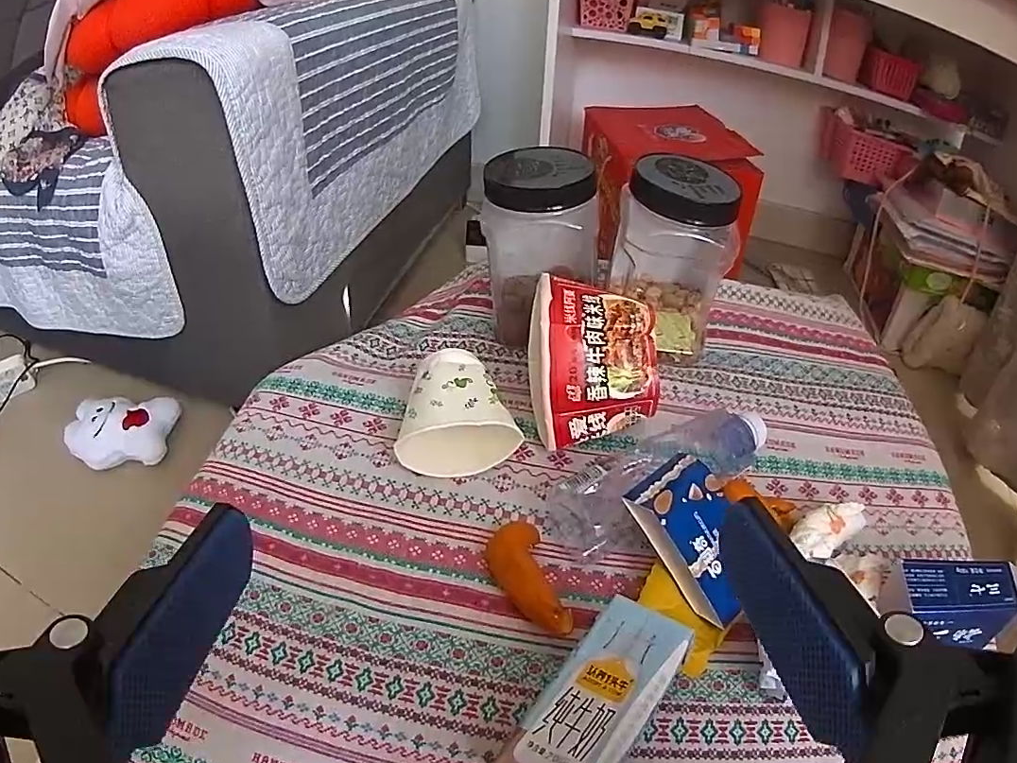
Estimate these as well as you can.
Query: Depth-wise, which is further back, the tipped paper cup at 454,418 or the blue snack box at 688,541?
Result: tipped paper cup
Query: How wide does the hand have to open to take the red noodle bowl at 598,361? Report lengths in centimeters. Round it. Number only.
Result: 9
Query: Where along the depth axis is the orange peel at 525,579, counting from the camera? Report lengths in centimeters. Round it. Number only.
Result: 32
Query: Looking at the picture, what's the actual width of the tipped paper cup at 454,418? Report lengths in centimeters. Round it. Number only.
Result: 9
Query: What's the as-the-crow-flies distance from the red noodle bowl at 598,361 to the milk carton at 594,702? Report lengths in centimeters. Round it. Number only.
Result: 23
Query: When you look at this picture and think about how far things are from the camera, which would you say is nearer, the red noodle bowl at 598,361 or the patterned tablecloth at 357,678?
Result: patterned tablecloth
